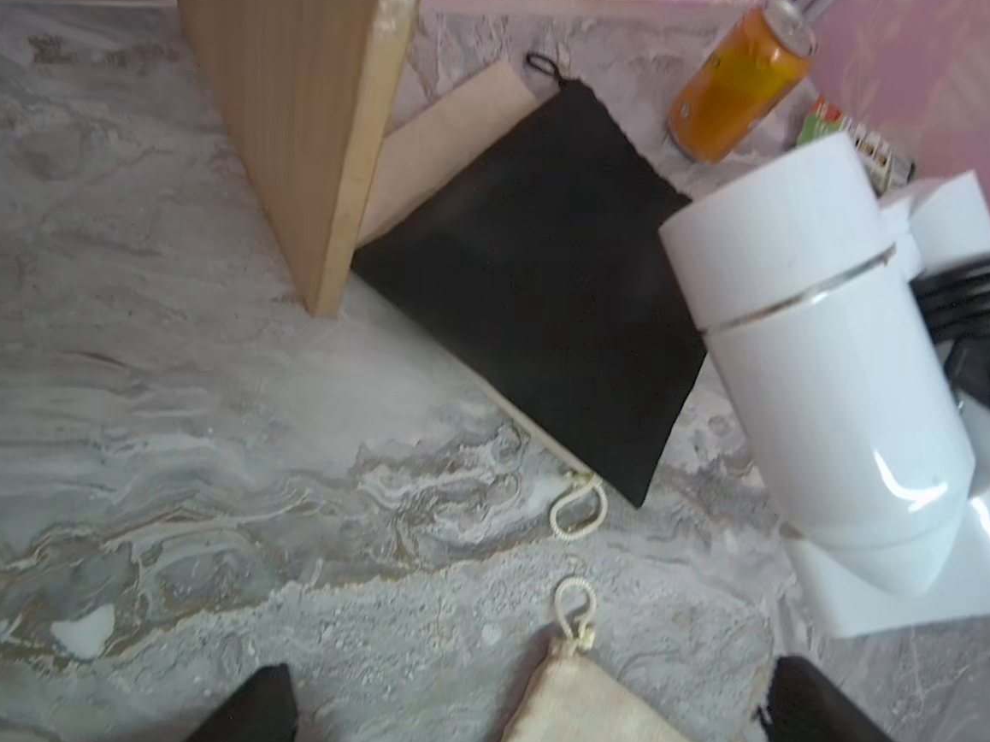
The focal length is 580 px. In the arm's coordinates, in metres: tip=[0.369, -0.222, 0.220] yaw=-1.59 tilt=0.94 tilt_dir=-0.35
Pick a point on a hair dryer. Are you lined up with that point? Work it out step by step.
Hair dryer: at (833, 353)
Spot straight below the gripper: (357, 644)
Offset right in the image ≈ 0.107 m
Offset up in the image ≈ 0.081 m
Image right, in the arm's axes = (cos(yaw), sin(yaw)) = (cos(-1.59), sin(-1.59)) = (-0.019, -1.000)
Image up, in the arm's axes = (-sin(yaw), cos(yaw)) = (1.000, -0.019)
Move = offset right × image right + offset up × image up = 0.107 × (-0.019, -1.000) + 0.081 × (1.000, -0.019) = (0.079, -0.109) m
Goal = tip + move = (0.369, -0.222) + (0.079, -0.109) = (0.448, -0.331) m
Length of the move = √(0.079² + (-0.109)²) = 0.135 m
Lined up (within 0.02 m)? 0.135 ≥ 0.02, so no
